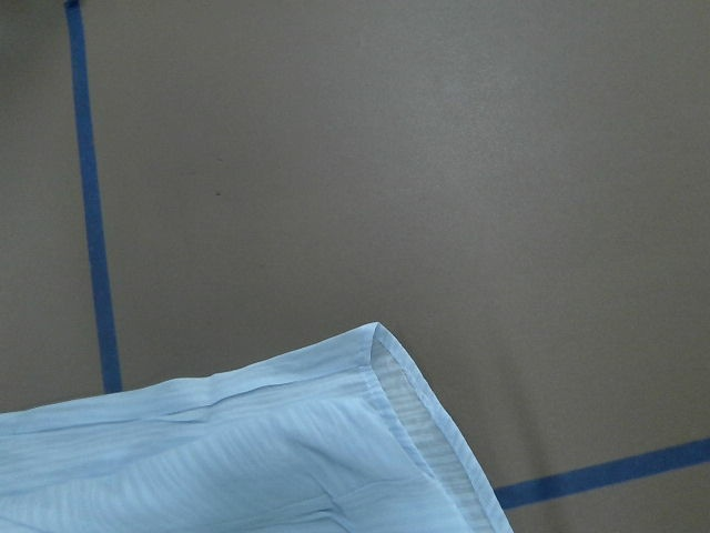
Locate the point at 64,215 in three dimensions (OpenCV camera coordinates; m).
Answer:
(-0.170, -0.029, 0.299)

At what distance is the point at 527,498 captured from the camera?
9.30 inches

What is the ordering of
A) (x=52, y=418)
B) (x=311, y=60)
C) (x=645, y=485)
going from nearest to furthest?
(x=645, y=485) → (x=52, y=418) → (x=311, y=60)

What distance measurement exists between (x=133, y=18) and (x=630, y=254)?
0.328 metres

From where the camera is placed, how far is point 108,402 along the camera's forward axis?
0.267m

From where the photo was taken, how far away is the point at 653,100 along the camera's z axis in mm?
278

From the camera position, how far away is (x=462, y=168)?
280 mm

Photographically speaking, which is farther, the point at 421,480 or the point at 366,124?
the point at 366,124

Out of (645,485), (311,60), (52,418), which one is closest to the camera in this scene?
(645,485)

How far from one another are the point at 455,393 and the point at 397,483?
0.050 meters

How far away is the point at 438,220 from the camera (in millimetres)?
274

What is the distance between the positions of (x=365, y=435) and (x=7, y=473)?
18.4 centimetres

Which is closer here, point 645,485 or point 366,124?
point 645,485

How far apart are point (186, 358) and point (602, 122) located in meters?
0.256

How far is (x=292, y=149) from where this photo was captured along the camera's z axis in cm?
29.4

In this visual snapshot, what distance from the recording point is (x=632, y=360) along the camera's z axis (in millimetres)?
246

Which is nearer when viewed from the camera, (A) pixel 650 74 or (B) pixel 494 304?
(B) pixel 494 304

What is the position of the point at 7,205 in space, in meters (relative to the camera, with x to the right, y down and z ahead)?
(-0.208, -0.035, 0.305)

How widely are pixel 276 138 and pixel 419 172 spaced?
0.280 ft

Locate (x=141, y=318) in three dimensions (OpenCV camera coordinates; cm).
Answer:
(-11.7, 2.9, 27.8)

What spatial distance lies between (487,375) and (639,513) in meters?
0.088

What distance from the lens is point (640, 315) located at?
25.1 centimetres

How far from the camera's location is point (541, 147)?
27.8 centimetres
